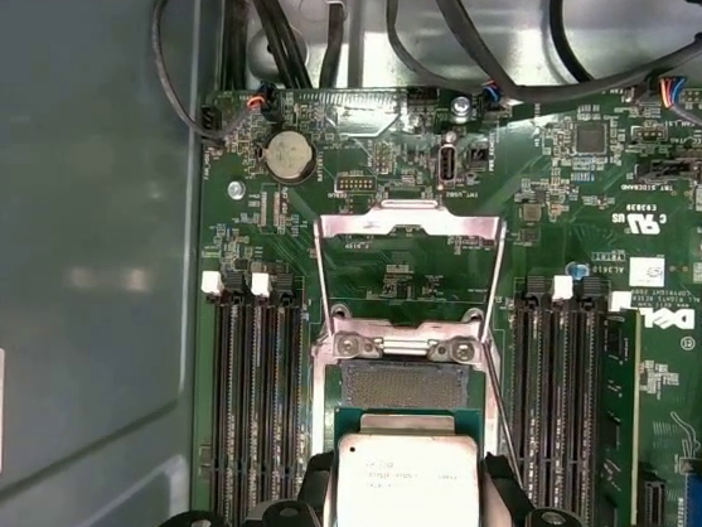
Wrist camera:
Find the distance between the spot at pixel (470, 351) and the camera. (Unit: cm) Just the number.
19.5
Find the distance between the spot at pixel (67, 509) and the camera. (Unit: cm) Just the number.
13.9
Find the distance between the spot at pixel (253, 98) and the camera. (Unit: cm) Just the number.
19.5
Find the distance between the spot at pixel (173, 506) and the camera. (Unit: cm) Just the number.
20.8
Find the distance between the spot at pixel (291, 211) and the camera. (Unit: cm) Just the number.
21.3
